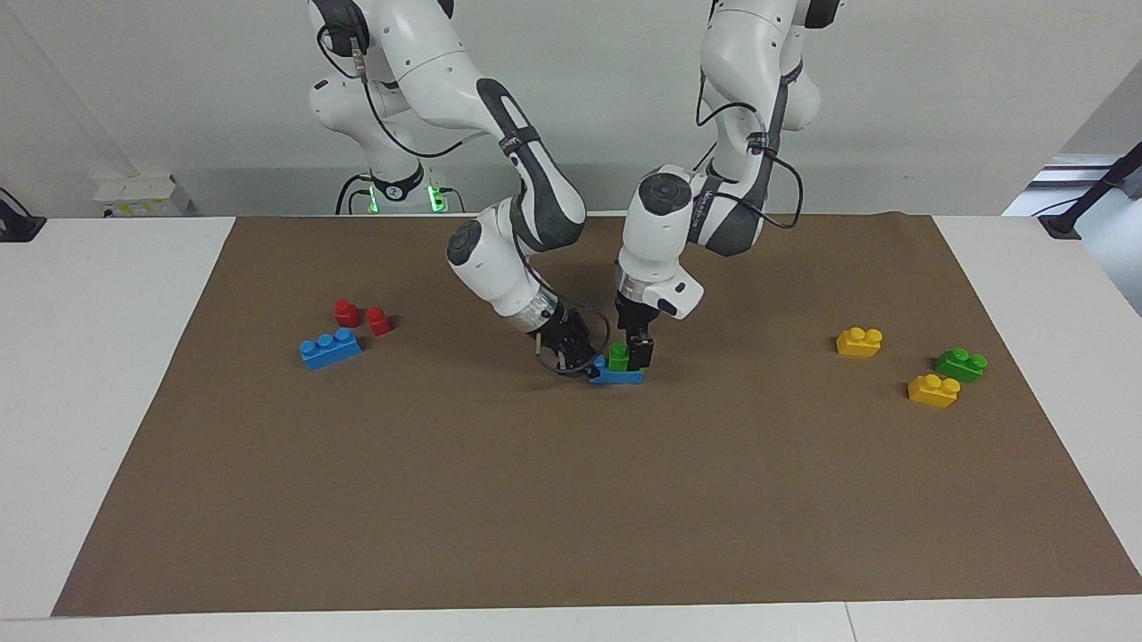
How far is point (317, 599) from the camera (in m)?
0.780
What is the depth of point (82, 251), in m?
1.145
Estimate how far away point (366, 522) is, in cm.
84.5
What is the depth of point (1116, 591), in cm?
81.3
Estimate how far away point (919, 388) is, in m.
0.983
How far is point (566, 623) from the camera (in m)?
0.769
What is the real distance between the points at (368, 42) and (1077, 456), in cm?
133.1
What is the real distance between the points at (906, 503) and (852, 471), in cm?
8.9
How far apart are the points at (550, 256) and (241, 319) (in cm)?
62.0
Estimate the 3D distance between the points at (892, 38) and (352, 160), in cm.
171.3
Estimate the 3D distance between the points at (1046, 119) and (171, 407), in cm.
260.0
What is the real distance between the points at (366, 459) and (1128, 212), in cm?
336.4
